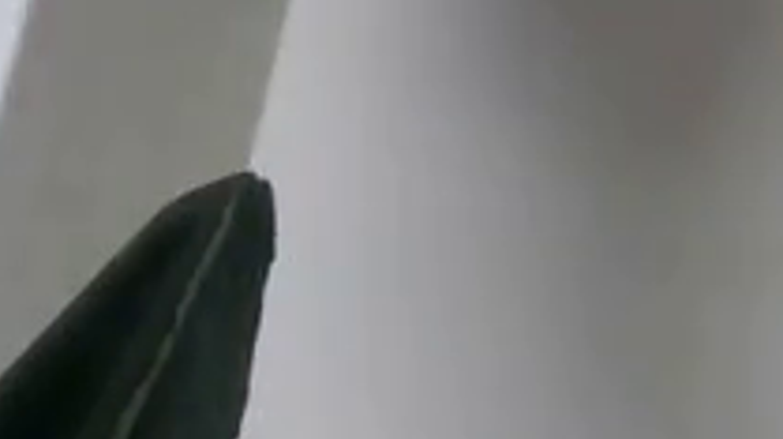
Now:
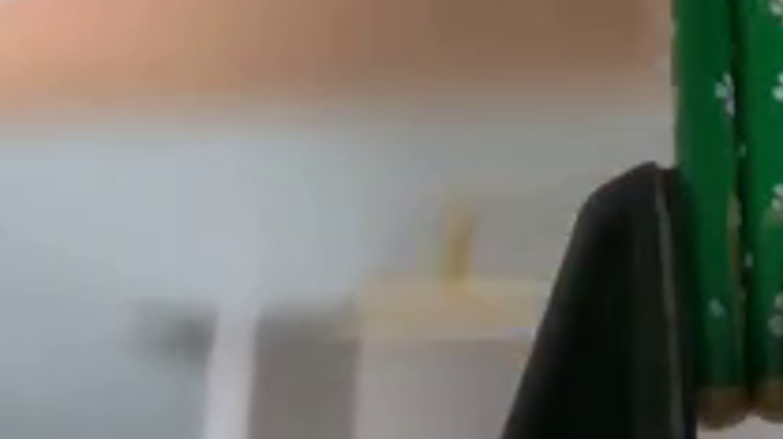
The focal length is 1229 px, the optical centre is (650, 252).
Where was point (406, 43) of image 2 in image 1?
out of view
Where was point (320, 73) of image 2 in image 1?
out of view
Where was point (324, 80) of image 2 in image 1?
out of view
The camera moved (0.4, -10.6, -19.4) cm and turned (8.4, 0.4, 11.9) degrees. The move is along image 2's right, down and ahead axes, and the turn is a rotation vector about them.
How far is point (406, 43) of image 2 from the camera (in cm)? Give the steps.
Same point in image 1: out of view, so can't triangulate
Estimated depth ≈ 21.5 cm
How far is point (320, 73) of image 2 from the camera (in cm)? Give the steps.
Same point in image 1: out of view, so can't triangulate
Estimated depth ≈ 21.4 cm
